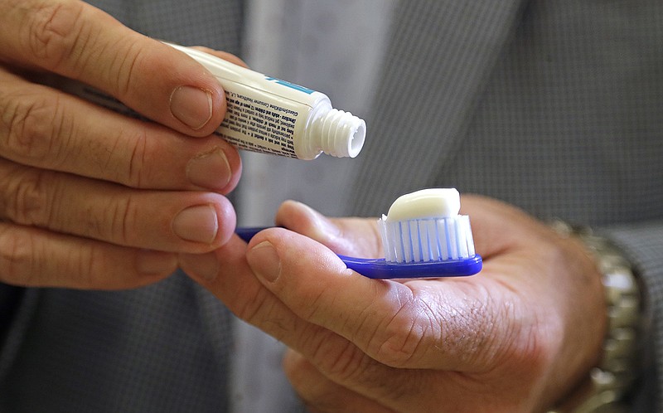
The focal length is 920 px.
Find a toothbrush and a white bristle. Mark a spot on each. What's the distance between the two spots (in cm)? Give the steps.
Toothbrush: pixel (417, 240), depth ~ 28.5 cm
White bristle: pixel (427, 239), depth ~ 28.4 cm
Gap across the image ~ 0.3 cm
Depth gap = 28.5 - 28.4 = 0.1 cm
Straight-line distance = sqrt(gap across the image**2 + depth gap**2) = sqrt(0.3**2 + 0.1**2) = 0.3 cm
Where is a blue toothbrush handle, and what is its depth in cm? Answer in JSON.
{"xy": [396, 269], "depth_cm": 28.6}
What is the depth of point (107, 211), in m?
0.327
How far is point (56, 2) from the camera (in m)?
0.314
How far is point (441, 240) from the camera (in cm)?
28.3
